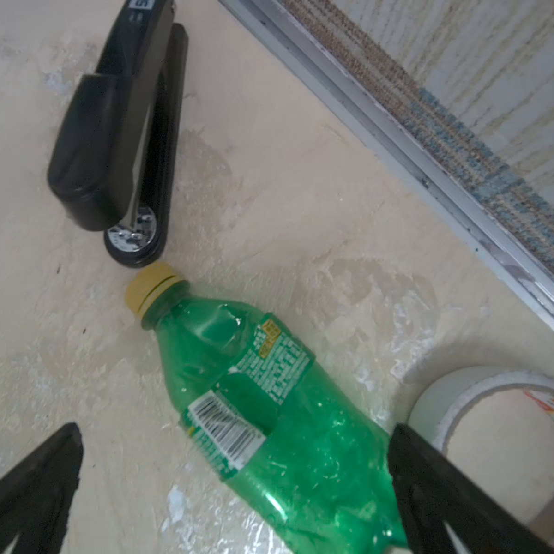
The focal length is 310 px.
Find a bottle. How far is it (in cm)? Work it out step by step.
Pixel: (280, 431)
Opposite edges: (211, 465), (319, 365)
Apparent span = √((319 − 211)² + (465 − 365)²) = 147 px
True span ≈ 6.4 cm
Depth = focal length × true span / apparent span = 310 × 6.4 / 147 = 13.5 cm
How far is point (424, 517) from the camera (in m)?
0.082
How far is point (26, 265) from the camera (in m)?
0.192
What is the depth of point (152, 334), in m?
0.180
